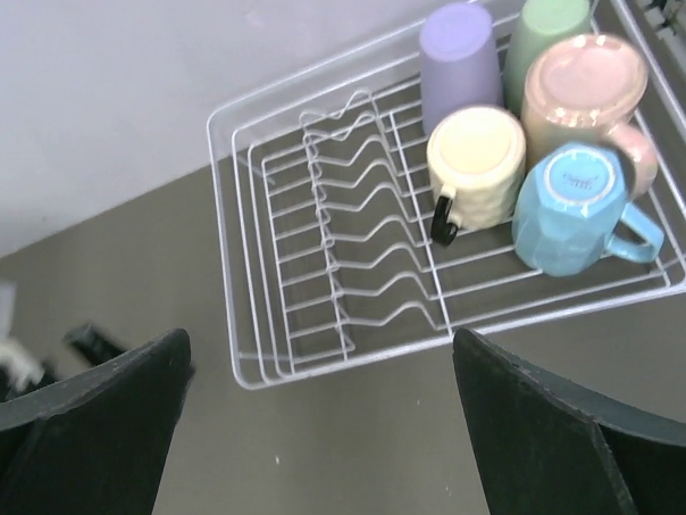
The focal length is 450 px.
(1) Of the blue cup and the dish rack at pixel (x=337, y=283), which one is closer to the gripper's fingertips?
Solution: the blue cup
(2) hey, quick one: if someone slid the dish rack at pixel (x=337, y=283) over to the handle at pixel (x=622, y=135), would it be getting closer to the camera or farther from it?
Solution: closer
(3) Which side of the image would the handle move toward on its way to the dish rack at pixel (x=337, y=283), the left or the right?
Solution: left
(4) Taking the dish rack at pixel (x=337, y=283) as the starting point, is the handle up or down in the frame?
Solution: up
